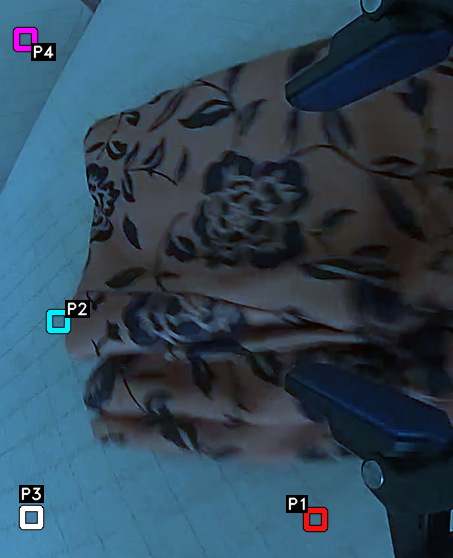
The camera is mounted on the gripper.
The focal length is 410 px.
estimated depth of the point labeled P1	189 mm
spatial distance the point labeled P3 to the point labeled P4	724 mm
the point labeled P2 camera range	332 mm
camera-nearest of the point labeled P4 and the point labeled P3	the point labeled P3
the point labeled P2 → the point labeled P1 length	259 mm
